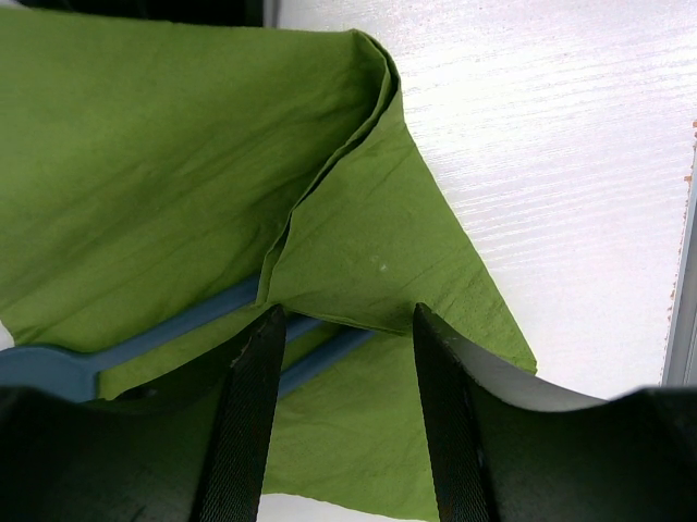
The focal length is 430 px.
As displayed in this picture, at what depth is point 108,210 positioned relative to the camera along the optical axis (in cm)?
13.7

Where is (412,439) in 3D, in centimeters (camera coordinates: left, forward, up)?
(-2.6, 17.6, -7.5)

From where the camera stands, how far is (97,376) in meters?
0.160

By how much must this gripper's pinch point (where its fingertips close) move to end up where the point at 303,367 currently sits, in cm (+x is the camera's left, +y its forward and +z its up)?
(1.6, 1.1, -2.2)

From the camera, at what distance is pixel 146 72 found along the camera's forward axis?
12.2 cm

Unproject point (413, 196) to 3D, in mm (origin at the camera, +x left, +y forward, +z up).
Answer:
(-21, 140, 22)

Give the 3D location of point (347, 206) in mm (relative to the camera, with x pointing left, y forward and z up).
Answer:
(1, 139, 18)

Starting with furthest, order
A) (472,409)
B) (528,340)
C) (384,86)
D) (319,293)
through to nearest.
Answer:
(528,340) → (319,293) → (384,86) → (472,409)

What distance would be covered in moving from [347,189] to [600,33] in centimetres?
9.1

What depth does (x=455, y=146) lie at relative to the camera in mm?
139

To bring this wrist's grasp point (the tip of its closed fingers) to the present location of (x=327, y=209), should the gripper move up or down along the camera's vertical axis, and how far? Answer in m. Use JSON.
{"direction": "up", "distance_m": 0.035}

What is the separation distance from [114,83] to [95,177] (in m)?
0.029

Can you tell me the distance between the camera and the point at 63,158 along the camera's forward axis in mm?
129

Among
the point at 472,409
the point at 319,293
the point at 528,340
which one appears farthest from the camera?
the point at 528,340

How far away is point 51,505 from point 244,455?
5.9 centimetres

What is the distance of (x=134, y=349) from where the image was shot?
154 mm

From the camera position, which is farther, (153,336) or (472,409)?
(153,336)

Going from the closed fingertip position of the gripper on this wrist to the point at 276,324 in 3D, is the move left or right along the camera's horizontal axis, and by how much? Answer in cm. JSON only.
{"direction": "left", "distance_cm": 2.2}

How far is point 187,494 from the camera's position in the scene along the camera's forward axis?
0.066 metres

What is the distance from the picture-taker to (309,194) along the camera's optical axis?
138mm

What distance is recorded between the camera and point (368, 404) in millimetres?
170

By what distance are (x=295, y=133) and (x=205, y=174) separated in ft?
0.106

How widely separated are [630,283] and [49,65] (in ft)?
0.682

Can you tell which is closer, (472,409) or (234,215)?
(472,409)

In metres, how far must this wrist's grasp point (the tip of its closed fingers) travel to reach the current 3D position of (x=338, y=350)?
0.019

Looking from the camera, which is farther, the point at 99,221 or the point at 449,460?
the point at 99,221

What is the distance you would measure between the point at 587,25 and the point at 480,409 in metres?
0.123
